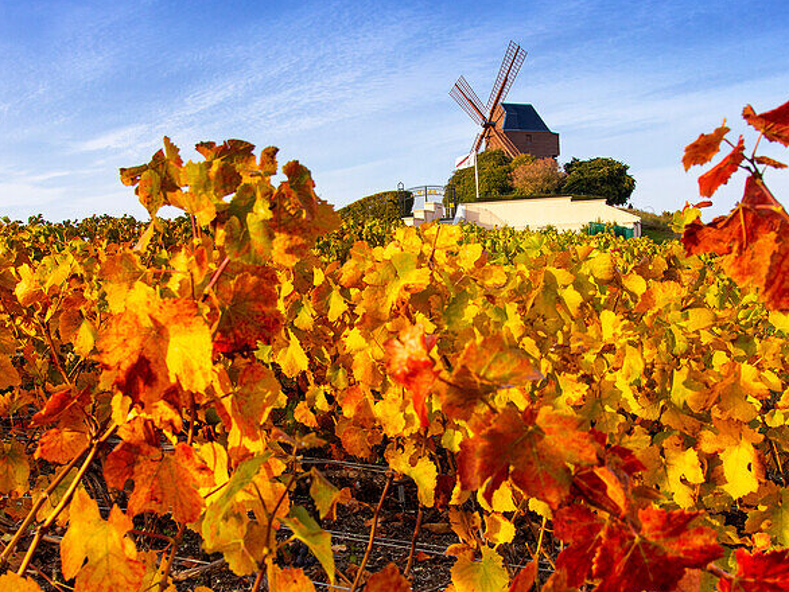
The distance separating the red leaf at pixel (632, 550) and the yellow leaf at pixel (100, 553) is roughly 0.616m.
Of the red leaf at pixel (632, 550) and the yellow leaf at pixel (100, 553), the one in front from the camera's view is the red leaf.
